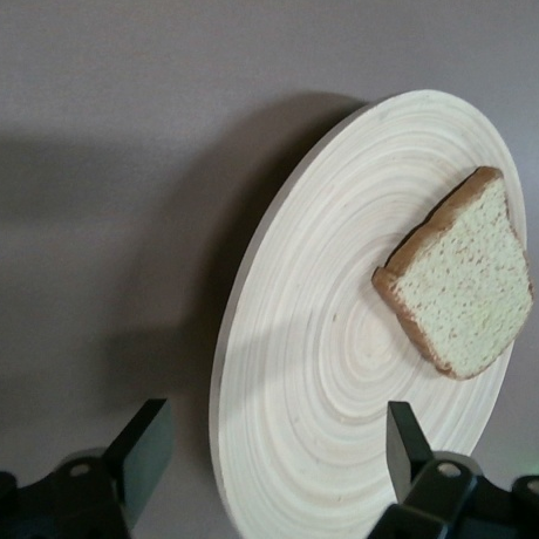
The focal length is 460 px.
Compared to 7 inches, is the bread at pixel (455, 284) wider? Return a boolean. false
Which of these is closer to the viewer: the plate at pixel (314, 352) or the bread at pixel (455, 284)? the plate
